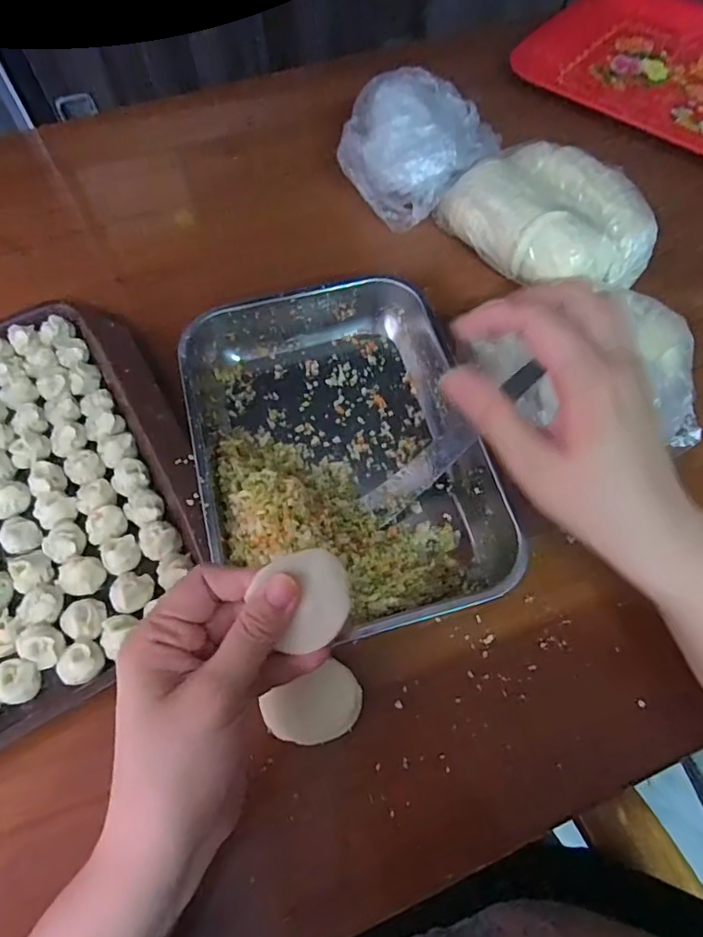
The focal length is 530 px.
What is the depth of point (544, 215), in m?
0.417
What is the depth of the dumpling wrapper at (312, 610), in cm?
24.9
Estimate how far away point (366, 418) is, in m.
0.341
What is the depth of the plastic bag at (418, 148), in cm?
47.8
